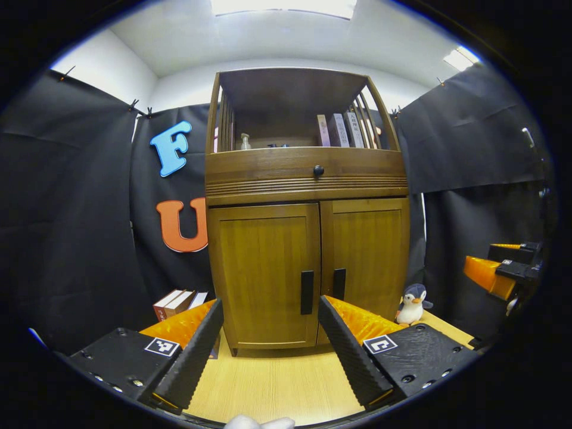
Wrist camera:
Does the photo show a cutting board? No.
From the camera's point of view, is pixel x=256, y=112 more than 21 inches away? Yes.
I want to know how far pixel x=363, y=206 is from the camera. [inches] The range from the camera to pixel x=363, y=206 is 17.1 inches.
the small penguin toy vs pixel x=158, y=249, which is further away Of the small penguin toy and pixel x=158, y=249, the more distant from the viewpoint is pixel x=158, y=249.
